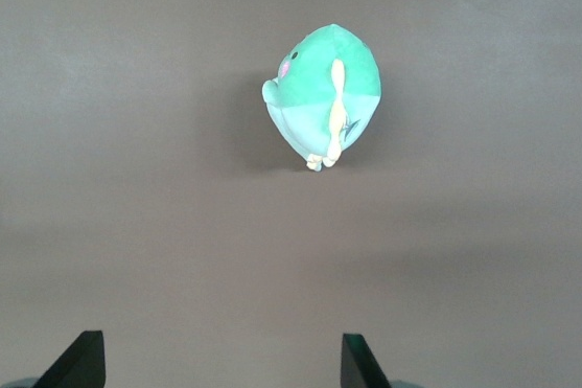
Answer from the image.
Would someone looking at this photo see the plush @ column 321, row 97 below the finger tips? No.
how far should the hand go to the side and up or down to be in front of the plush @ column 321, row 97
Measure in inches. Right by 3.1 inches, then up by 5.0 inches.
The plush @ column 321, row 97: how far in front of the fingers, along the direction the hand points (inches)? 9.4 inches.
